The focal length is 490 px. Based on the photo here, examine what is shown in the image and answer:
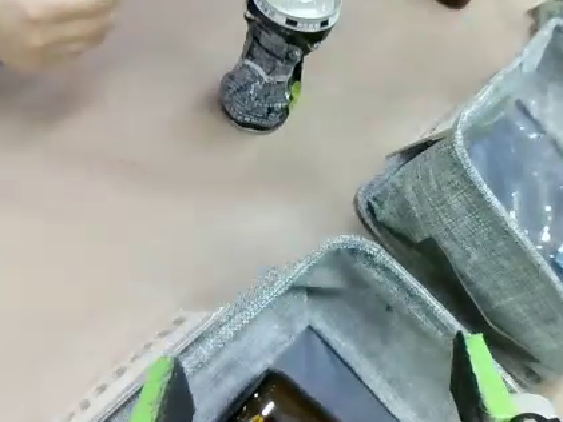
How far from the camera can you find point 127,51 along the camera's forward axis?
38.2 centimetres

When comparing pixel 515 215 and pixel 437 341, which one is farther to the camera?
pixel 515 215

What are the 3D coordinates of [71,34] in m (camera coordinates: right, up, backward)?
(-0.128, 0.108, -0.264)

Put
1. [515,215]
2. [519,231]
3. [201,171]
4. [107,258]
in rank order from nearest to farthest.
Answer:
[519,231] < [107,258] < [201,171] < [515,215]

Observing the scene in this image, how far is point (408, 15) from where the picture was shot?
49.8 cm

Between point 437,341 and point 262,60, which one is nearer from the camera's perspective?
point 437,341

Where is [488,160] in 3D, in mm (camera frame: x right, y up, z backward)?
(191, 48, -421)

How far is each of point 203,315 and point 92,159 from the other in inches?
5.47

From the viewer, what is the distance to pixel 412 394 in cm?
31.0

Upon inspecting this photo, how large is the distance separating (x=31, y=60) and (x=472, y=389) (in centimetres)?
29.3

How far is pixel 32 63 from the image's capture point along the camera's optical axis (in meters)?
0.27

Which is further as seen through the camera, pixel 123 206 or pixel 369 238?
pixel 369 238

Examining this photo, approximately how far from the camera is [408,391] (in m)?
0.31

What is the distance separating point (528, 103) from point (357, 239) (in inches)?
12.29

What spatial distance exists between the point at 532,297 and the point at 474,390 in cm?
19.8

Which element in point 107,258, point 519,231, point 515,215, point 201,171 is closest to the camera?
point 519,231

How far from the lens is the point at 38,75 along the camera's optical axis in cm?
35.1

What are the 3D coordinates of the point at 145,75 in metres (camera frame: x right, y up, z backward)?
(-0.111, 0.111, -0.375)

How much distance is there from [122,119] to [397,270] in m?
0.23

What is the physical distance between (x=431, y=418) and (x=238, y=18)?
1.234ft

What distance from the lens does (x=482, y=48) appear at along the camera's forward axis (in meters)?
0.51

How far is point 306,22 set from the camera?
272mm

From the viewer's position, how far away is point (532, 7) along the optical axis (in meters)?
0.60
